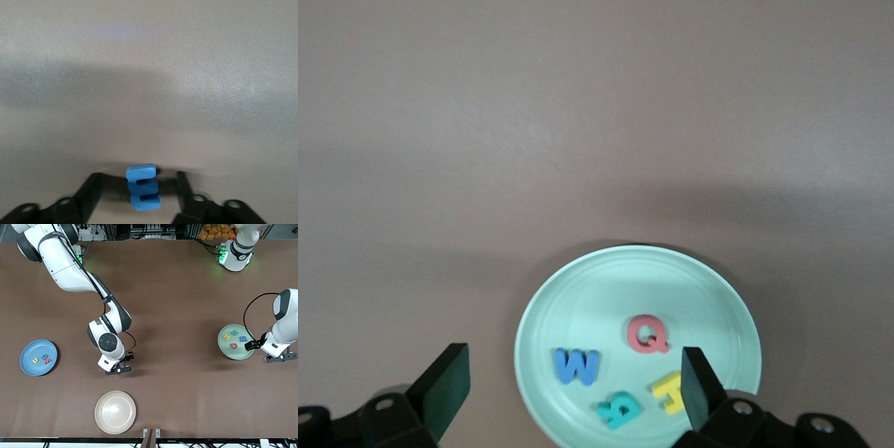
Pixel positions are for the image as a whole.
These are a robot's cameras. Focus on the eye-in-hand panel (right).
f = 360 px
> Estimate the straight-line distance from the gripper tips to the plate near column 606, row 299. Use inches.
approximately 5.8 in
